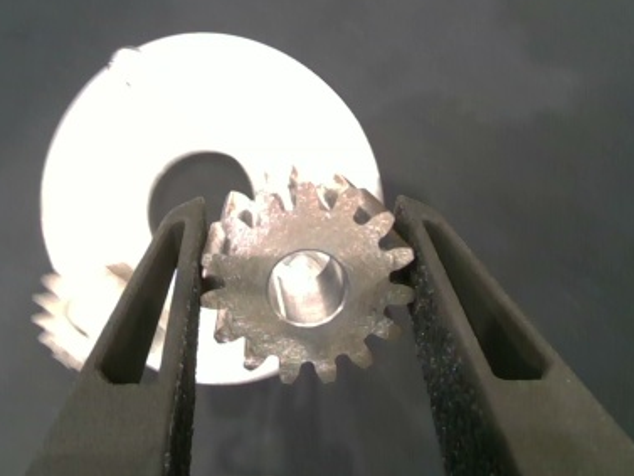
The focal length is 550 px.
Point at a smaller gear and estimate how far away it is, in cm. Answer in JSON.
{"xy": [303, 295], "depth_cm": 11.2}
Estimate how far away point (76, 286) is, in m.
0.21
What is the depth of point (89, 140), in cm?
23.0
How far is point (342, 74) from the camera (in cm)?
21.5
